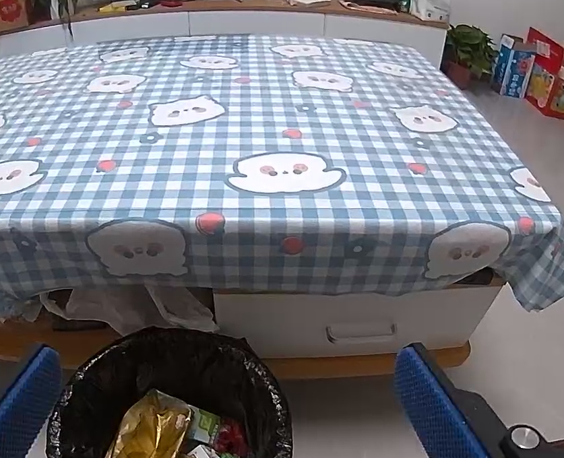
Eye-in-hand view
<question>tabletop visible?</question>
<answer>Yes.</answer>
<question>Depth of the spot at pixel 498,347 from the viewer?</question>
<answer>Approximately 32.5 in.</answer>
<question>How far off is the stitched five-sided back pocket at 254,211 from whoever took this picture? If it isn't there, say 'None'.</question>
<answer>None</answer>
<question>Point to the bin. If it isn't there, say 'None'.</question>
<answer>170,442</answer>
